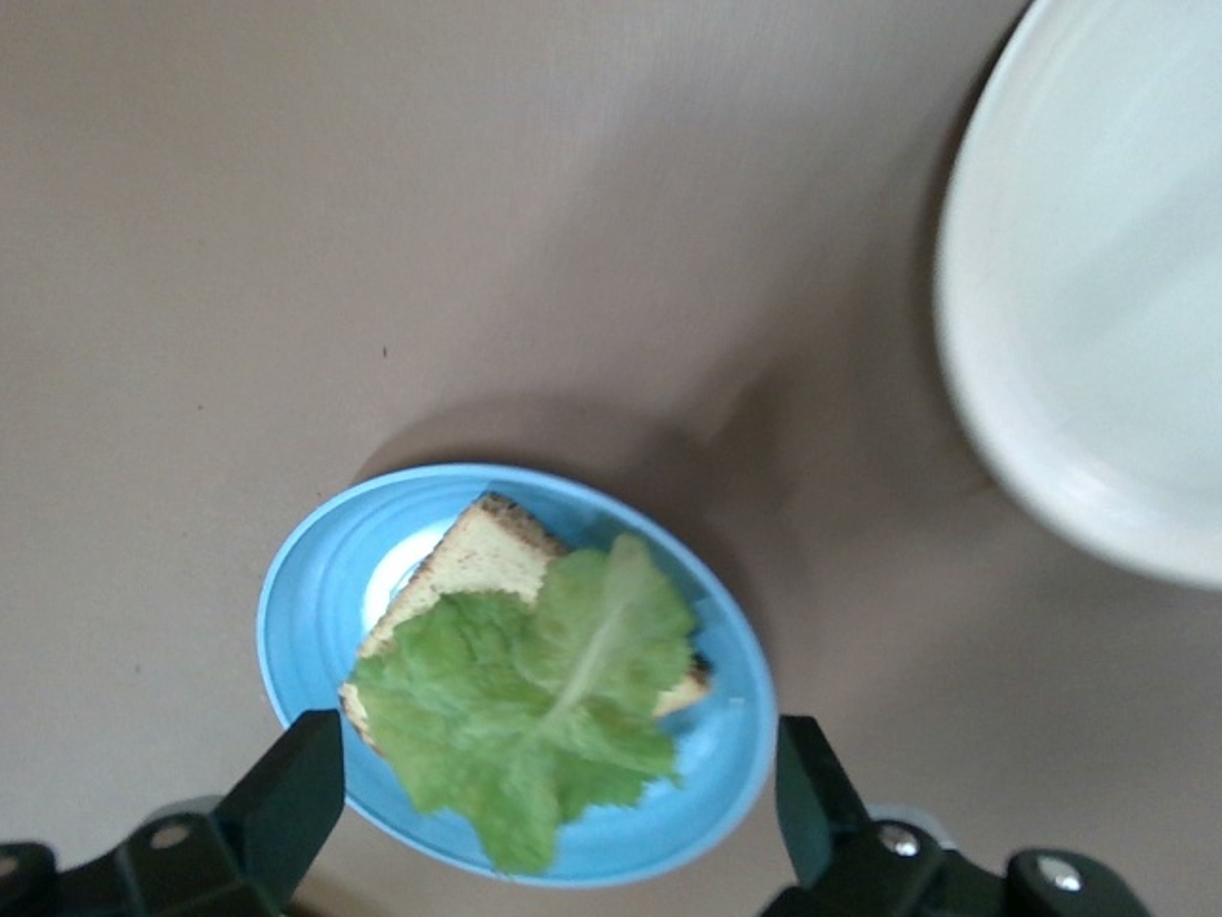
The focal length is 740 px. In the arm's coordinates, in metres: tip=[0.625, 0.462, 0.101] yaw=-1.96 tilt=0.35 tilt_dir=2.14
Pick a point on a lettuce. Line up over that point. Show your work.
Lettuce: at (526, 696)
Where the gripper would land: (637, 533)
Error right in the picture ≈ -0.036 m
Error up in the picture ≈ -0.059 m
Picture right, in the arm's axes = (cos(yaw), sin(yaw)) = (cos(-1.96), sin(-1.96)) = (-0.379, -0.925)
Picture up, in the arm's axes = (-sin(yaw), cos(yaw)) = (0.925, -0.379)
Move = error right · picture right + error up · picture up = -0.036 · (-0.379, -0.925) + (-0.059) · (0.925, -0.379) = (-0.041, 0.056) m
Goal = tip + move = (0.625, 0.462) + (-0.041, 0.056) = (0.584, 0.518) m
Length of the move = √((-0.041)² + 0.056²) = 0.069 m
Already lined up (within 0.02 m)? 0.069 ≥ 0.02, so no
